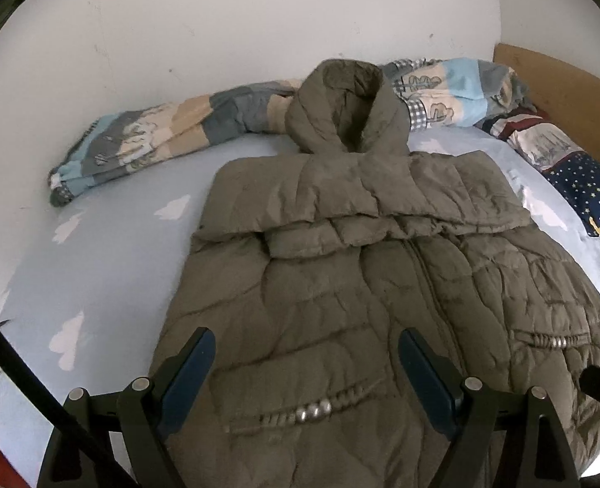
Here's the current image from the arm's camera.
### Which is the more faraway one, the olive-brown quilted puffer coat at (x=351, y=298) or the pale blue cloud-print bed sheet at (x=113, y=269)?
The pale blue cloud-print bed sheet

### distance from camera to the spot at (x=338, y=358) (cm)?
18.5 cm

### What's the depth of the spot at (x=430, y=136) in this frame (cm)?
61.6 cm

